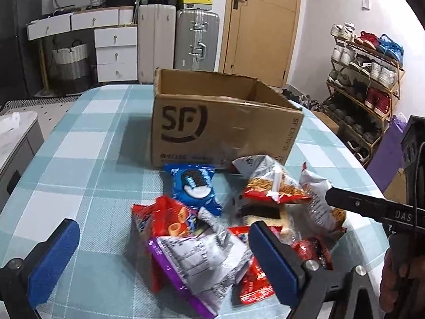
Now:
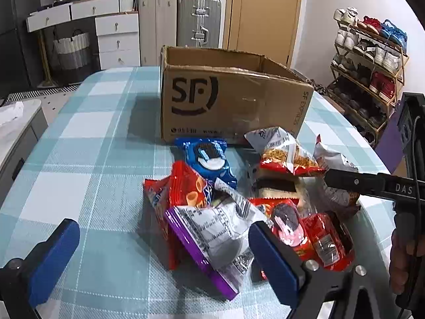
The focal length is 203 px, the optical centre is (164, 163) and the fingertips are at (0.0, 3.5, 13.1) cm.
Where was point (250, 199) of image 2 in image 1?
[233, 228]
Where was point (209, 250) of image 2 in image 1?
[189, 277]
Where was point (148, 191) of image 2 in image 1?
[136, 216]
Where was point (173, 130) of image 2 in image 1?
[162, 156]
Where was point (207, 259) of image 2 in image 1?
[186, 286]
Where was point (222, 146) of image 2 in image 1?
[210, 172]
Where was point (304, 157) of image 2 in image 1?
[289, 185]
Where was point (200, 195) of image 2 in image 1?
[183, 225]
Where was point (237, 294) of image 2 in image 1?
[215, 316]
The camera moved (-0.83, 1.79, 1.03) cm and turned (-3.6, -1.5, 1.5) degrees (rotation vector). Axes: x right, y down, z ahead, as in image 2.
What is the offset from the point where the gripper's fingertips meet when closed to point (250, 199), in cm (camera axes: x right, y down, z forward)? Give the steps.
In image 1: (233, 228)
Lens distortion: too large to triangulate
Estimated depth ~ 20.6 cm
Right of the camera ~ 9.4 cm
Down from the camera ~ 3.9 cm
Offset = (right, down, depth) - fingertips = (9.4, 3.9, 20.6) - (0.0, 3.5, 13.1) = (9.4, 0.4, 7.5) cm
Between the fingers? no
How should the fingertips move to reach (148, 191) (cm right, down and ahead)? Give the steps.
In image 1: (136, 216)
Lens distortion: too large to triangulate
Estimated depth ~ 23.1 cm
Right of the camera = (x - centre x) * depth / focal length = (148 - 164) * 23.1 / 203 = -1.8 cm
Down from the camera = (y - centre y) * depth / focal length = (191 - 163) * 23.1 / 203 = 3.2 cm
Offset = (right, down, depth) - fingertips = (-1.8, 3.2, 23.1) - (0.0, 3.5, 13.1) = (-1.8, -0.3, 10.0) cm
Between the fingers? no
